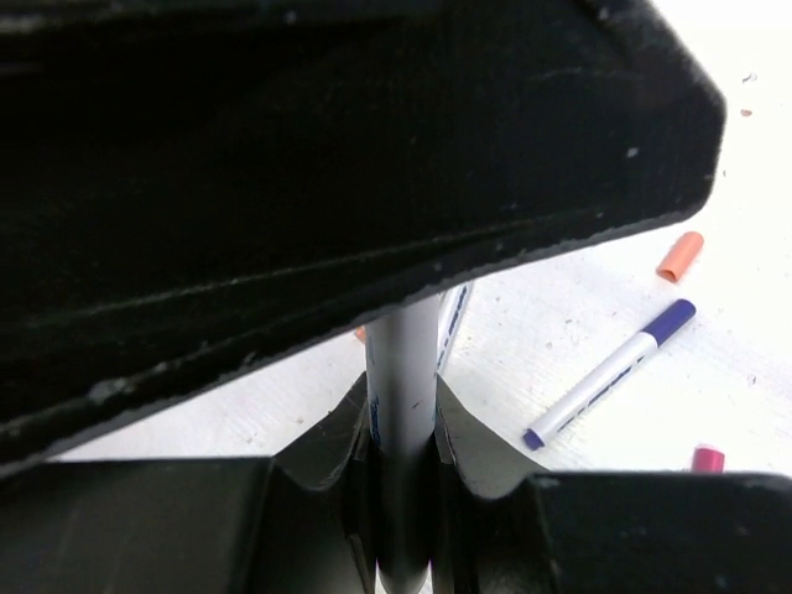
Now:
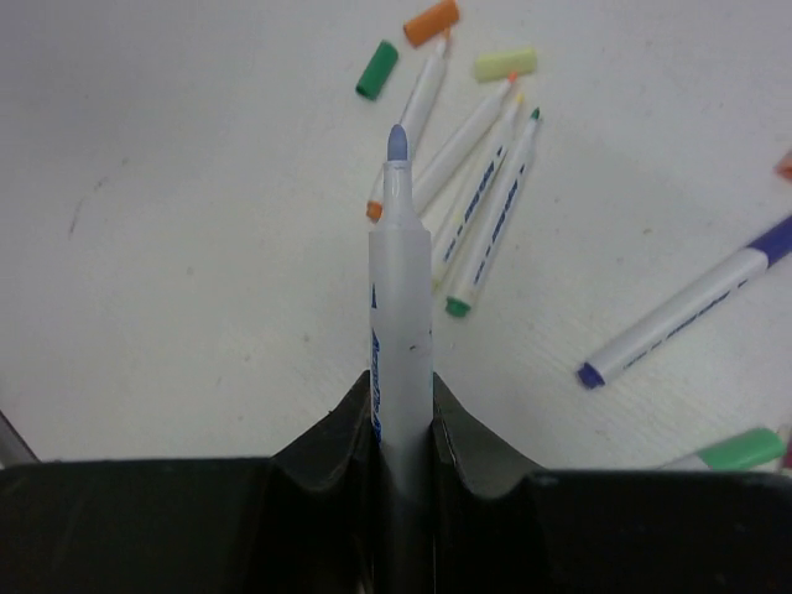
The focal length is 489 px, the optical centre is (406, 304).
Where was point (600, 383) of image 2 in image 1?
[541, 444]
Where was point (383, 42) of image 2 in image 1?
hidden
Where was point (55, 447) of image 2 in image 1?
hidden
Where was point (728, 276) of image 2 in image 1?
[630, 354]
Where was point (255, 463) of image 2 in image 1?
on the gripper
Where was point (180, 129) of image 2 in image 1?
hidden
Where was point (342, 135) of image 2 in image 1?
hidden
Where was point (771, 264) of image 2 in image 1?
[660, 343]
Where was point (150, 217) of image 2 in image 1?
hidden
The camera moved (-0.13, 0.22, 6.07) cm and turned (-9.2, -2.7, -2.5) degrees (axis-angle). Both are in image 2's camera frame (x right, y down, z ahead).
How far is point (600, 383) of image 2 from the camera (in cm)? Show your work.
In image 1: (541, 444)
Lens distortion: small
Corrected for the turn = (541, 444) rotated by (9.2, 2.7, 2.5) degrees = (557, 369)
Shift in x = 557 - 600 = -43 px
Pixels from centre = 557 - 406 = 151 px
Depth = (focal length × move right - pixels from centre × move ahead) / shift = (489 × (-0.13) - 151 × 6.07) / (-43) = (-63.57 - 916.57) / (-43) = -980.14 / (-43) = 22.8 cm
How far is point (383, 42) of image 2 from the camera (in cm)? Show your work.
In image 1: hidden, so can't triangulate
Depth ≈ 26.6 cm
